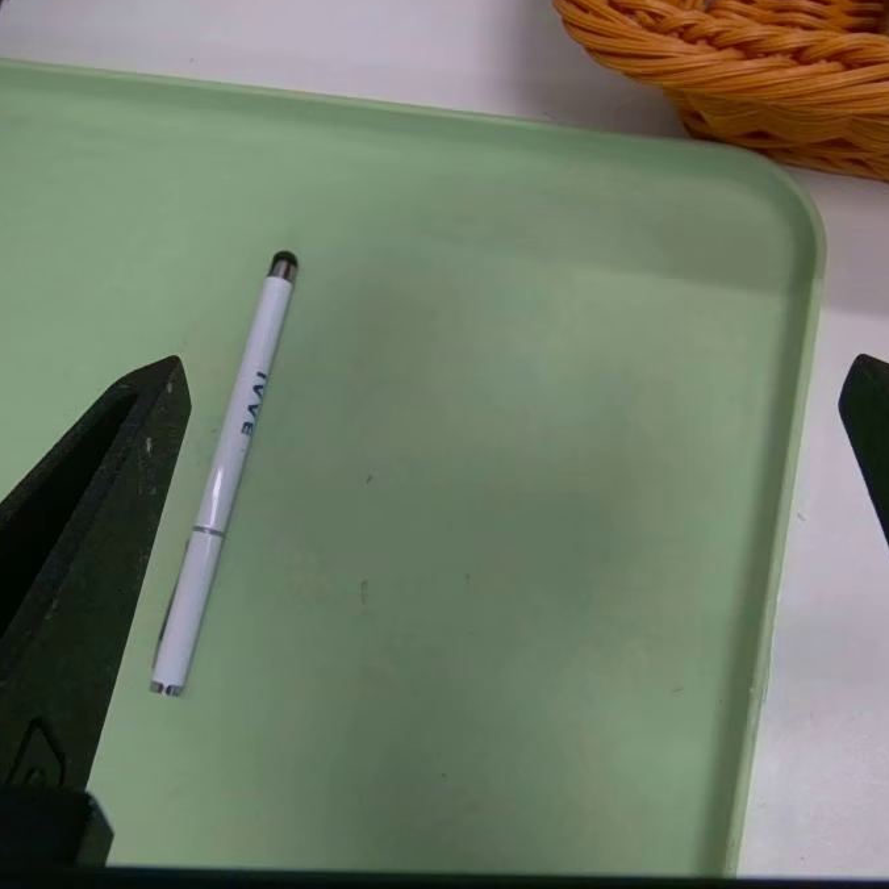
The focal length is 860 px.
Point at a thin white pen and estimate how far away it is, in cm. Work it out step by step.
Location: (228, 467)
Opposite edges: (163, 693), (284, 251)
Size in pixels = sqrt((284 - 163)^2 + (693 - 251)^2) = 458 px
Physical size: about 14.1 cm
Depth = focal length * physical size / size in pixels = 860 * 14.1 / 458 = 26.5 cm
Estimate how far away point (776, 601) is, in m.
0.24
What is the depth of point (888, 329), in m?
0.26
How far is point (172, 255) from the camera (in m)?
0.29
